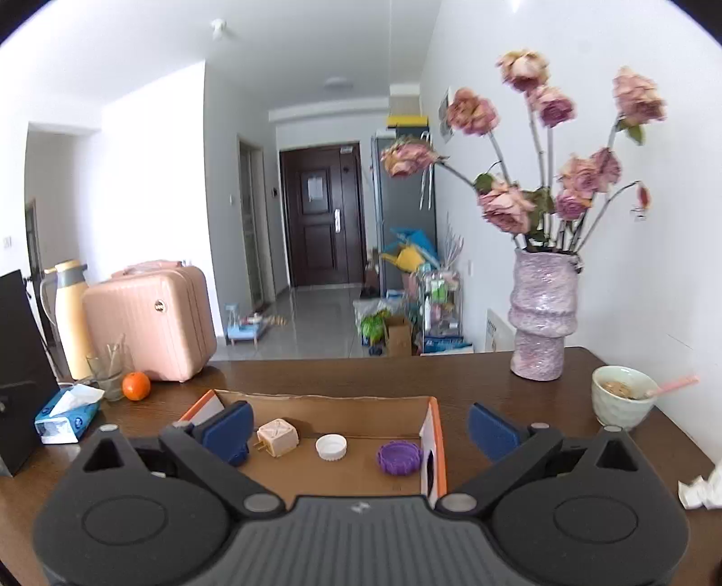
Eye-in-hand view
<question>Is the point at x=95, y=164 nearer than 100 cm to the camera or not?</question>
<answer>no</answer>
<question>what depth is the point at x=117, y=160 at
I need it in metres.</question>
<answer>~2.315 m</answer>
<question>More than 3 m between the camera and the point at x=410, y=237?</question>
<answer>no</answer>
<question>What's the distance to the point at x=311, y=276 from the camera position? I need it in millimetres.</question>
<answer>~4876 mm</answer>
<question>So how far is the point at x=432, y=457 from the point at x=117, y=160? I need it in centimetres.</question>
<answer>~361.3 cm</answer>
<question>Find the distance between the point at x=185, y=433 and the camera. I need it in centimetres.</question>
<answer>~7.8 cm</answer>
